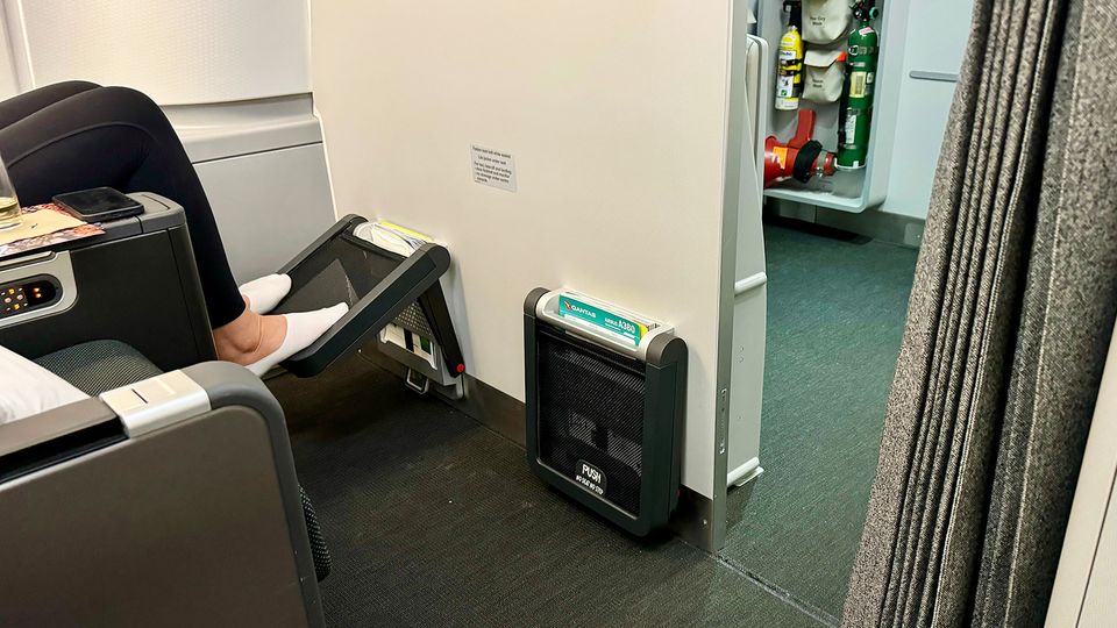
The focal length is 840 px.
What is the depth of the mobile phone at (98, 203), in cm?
123.5
